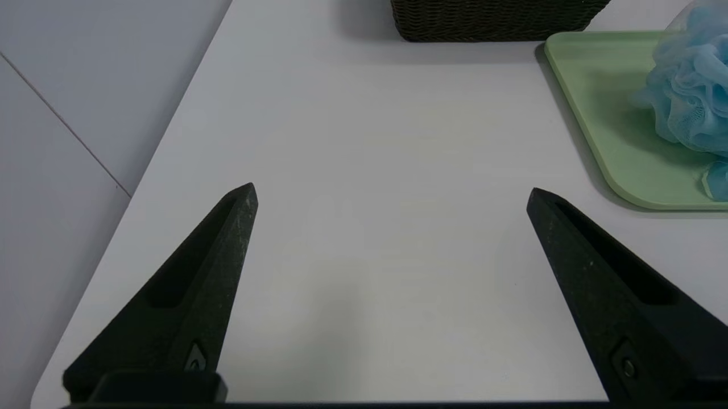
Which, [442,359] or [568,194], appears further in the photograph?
[568,194]

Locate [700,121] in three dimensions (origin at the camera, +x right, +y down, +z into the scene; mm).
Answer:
(283, -71, 304)

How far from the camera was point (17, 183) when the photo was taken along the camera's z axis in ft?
0.81

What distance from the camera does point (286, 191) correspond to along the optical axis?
1.093ft

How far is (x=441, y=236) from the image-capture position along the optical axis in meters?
0.30

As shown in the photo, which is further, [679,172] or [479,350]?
[679,172]

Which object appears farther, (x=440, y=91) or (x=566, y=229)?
(x=440, y=91)

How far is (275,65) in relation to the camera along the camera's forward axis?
0.46m

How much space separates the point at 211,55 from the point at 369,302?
0.39 meters

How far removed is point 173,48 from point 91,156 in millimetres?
186

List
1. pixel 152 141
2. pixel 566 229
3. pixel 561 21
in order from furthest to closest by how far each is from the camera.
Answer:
1. pixel 561 21
2. pixel 152 141
3. pixel 566 229

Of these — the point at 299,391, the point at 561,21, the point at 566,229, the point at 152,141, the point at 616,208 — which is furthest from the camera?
the point at 561,21

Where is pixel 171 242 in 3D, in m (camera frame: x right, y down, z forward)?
(-0.160, 0.030, 0.304)

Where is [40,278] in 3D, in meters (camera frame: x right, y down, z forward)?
(-0.238, 0.053, 0.267)

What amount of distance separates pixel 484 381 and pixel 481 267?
81 mm

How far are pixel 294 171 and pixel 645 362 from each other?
1.011 feet

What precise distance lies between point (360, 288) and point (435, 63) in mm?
302

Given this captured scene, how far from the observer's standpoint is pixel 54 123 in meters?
0.27

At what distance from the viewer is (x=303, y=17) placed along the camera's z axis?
20.60 inches

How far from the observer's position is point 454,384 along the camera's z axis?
232 millimetres

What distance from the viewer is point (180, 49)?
0.44 meters

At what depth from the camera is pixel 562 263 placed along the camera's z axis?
0.335ft

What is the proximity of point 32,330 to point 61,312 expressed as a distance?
0.078ft
